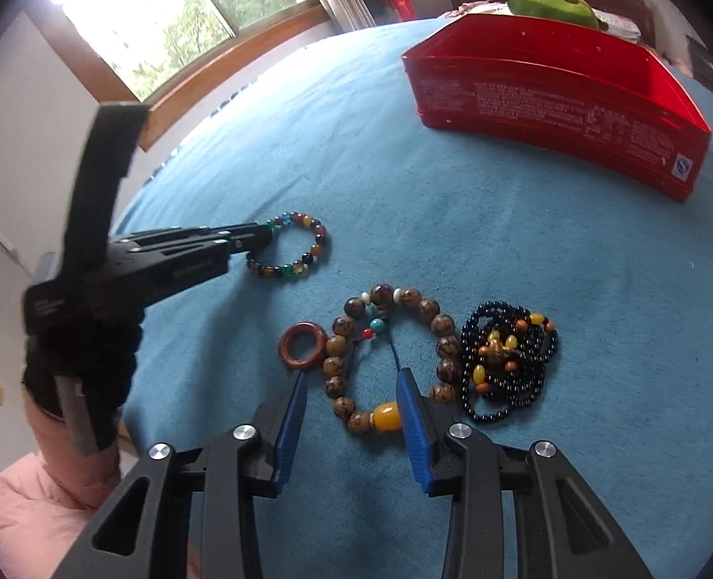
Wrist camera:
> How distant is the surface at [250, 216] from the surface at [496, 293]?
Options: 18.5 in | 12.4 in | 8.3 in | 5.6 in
8.3 in
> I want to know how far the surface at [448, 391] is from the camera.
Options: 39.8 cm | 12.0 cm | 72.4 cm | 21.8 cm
12.0 cm
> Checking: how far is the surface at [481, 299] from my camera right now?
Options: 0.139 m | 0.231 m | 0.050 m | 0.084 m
0.139 m
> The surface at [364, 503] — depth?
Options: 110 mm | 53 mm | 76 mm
110 mm
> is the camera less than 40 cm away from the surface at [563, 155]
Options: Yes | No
Yes
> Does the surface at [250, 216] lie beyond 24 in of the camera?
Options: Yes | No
No
